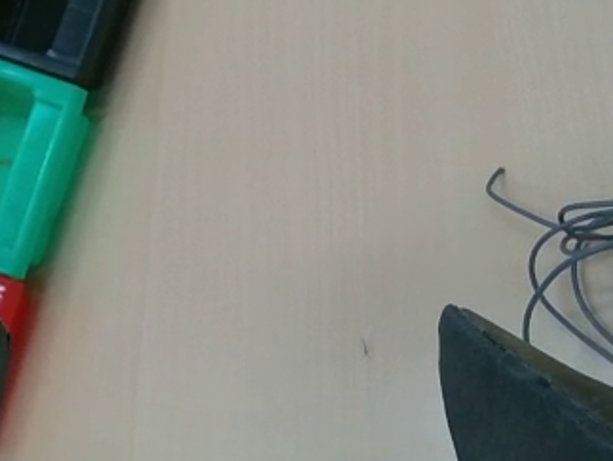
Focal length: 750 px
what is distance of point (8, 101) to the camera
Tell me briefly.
48.8 cm or so.
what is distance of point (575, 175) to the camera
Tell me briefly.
27.1 cm or so.
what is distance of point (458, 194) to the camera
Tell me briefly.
29.8 cm or so.
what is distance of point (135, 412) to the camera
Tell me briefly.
37.4 cm or so.
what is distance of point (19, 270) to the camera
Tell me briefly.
42.5 cm or so.
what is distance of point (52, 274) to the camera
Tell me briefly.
45.5 cm or so.
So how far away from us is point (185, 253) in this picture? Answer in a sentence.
It's about 38.5 cm away.
